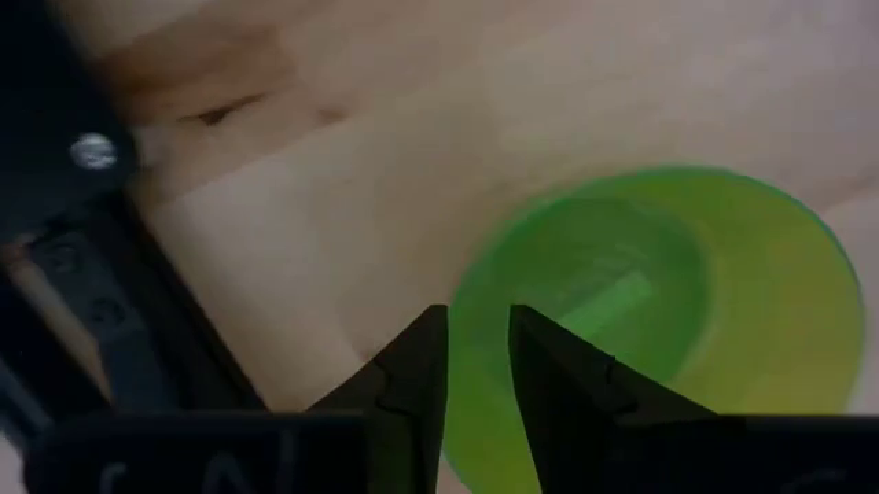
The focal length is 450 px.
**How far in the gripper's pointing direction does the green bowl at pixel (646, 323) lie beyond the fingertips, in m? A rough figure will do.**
Roughly 0.04 metres ahead of the tips.

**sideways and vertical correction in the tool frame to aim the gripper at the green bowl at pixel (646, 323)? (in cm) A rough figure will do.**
Shift 6 centimetres to the right and 2 centimetres down.

